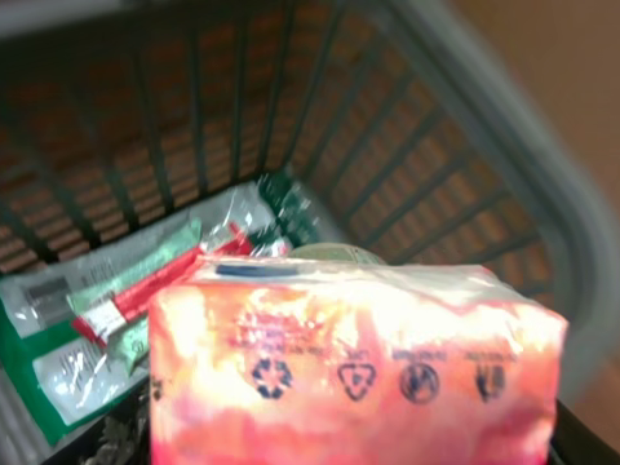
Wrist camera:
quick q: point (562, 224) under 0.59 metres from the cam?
Yes
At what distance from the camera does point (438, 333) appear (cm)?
Depth: 6.2 centimetres.
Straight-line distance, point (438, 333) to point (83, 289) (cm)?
I'd say 36.8 centimetres.
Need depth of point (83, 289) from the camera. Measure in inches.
Approximately 14.3 inches.
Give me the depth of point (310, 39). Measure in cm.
Around 31.1 centimetres.
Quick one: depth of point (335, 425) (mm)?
I'd estimate 61 millimetres.
